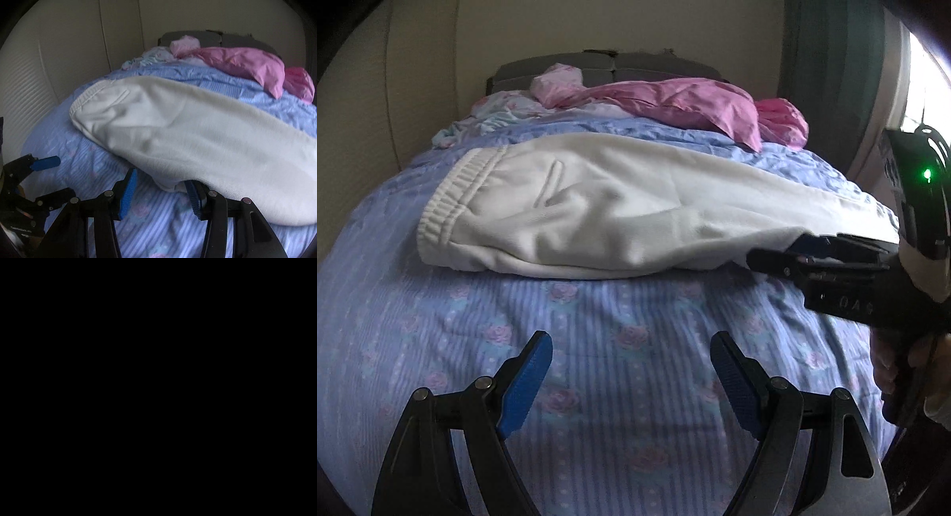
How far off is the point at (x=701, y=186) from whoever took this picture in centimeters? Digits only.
30.1
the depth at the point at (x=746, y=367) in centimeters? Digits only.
8.0
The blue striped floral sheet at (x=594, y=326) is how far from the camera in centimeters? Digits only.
17.1
